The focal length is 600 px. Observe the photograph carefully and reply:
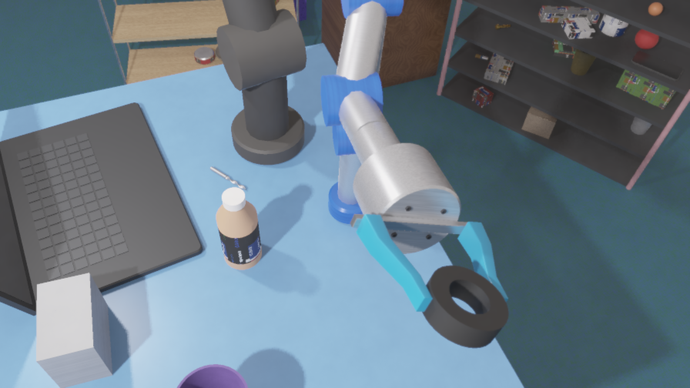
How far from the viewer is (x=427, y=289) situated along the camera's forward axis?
42.1cm

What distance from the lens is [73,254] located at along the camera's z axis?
33.94 inches

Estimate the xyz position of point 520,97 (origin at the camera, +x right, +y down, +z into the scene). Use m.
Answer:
(0.671, -0.370, 2.290)

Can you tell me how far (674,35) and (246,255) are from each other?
1595 mm

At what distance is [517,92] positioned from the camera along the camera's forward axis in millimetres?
2305

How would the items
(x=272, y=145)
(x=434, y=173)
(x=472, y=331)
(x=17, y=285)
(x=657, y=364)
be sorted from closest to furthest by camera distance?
(x=472, y=331) < (x=434, y=173) < (x=17, y=285) < (x=272, y=145) < (x=657, y=364)

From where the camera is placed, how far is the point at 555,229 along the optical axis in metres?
2.12

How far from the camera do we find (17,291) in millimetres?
787

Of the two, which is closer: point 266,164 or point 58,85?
point 266,164

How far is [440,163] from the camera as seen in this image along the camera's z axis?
228.6cm

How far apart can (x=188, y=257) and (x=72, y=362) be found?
21.8cm

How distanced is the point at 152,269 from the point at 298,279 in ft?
0.68

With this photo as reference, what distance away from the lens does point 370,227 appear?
0.45 meters

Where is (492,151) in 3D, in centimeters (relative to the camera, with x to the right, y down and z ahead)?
(57.7, -16.7, 233.7)

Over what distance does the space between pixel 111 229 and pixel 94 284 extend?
13.5 centimetres

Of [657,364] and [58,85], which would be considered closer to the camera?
[657,364]

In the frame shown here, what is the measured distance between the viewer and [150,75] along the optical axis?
98.63 inches

